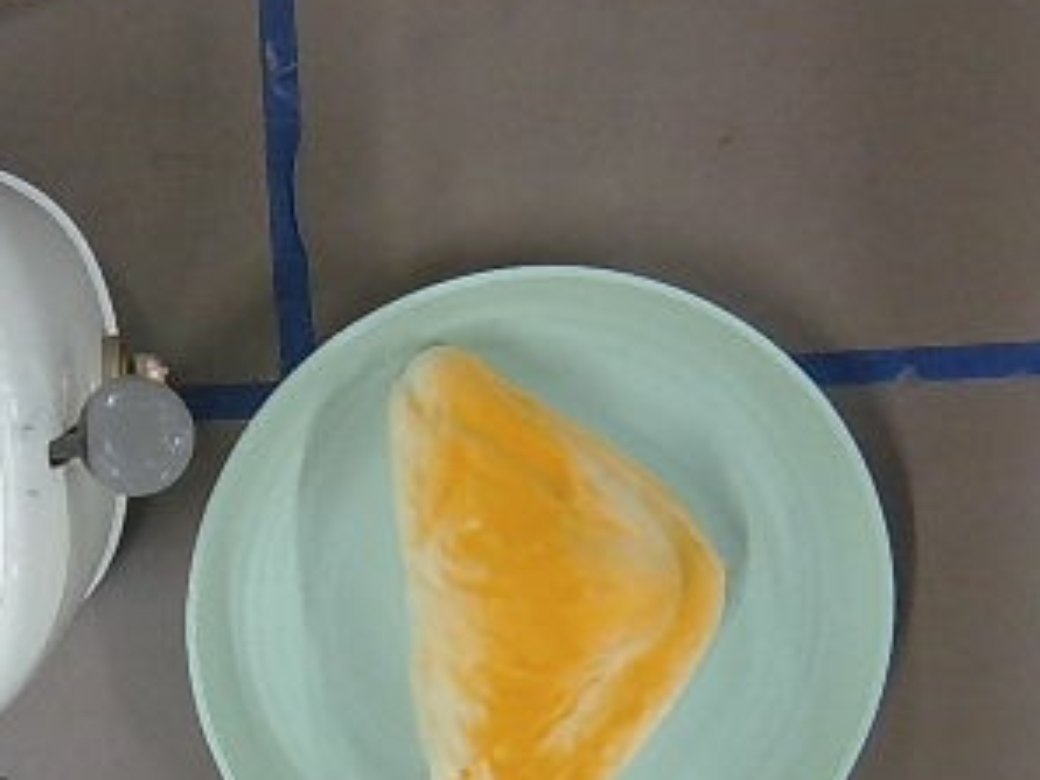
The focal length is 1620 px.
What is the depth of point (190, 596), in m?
0.449
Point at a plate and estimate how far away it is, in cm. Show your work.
Pixel: (292, 578)
Endpoints: (187, 612), (891, 612)
Apparent size = 891 - 187 = 704 px
Physical size: about 20.0 cm
Distance from the camera = focal length * physical size / apparent size = 1620 * 20.0 / 704 = 46.0 cm
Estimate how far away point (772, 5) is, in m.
0.454
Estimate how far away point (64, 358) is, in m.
0.336
